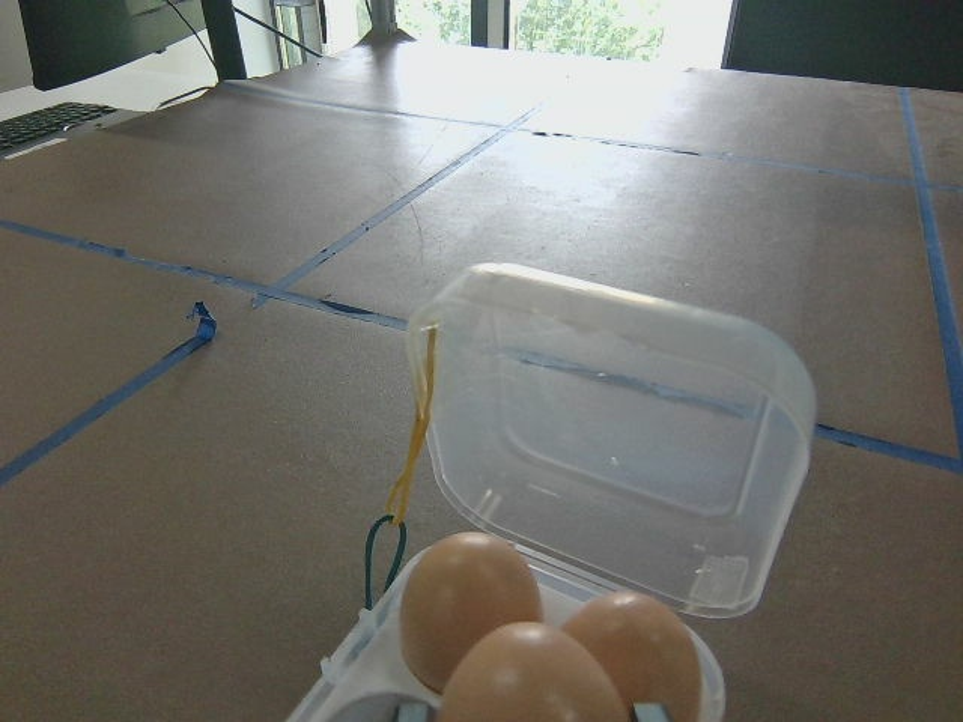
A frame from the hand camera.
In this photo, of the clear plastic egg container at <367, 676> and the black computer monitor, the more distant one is the black computer monitor.
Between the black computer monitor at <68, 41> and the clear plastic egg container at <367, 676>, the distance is 0.837 meters.
